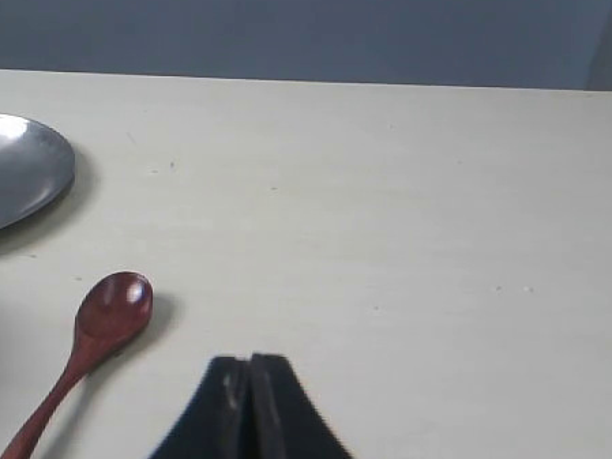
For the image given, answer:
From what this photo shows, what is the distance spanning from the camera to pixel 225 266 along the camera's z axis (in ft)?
1.378

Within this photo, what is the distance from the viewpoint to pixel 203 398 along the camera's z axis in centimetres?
9.8

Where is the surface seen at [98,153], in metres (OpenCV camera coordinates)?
(-0.165, -0.061, 0.525)

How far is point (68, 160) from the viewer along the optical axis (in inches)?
19.12

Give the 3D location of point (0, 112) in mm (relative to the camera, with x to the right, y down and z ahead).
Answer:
(-268, -103, 574)

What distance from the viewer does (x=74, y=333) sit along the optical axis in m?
0.362

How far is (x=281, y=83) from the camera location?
0.659 meters

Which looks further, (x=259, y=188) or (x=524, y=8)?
(x=524, y=8)

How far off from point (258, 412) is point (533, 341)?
0.323 m

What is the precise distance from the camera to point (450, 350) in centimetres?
37.6

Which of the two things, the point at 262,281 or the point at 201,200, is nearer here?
the point at 262,281

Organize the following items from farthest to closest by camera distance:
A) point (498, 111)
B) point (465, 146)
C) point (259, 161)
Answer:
point (498, 111), point (465, 146), point (259, 161)

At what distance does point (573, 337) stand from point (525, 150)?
22.4cm

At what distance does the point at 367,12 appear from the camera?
0.904 m

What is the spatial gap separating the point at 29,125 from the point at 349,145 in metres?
0.261

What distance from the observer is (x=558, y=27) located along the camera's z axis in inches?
37.15

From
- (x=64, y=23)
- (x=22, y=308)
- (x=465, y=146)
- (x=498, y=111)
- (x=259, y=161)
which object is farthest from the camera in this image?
(x=64, y=23)

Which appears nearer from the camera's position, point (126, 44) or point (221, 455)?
point (221, 455)

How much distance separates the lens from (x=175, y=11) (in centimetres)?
87.7

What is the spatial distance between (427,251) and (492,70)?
60.1 centimetres

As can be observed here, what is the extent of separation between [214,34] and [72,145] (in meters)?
0.420

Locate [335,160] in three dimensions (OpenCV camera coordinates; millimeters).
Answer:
(24, -56, 542)

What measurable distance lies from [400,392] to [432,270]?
4.25 inches
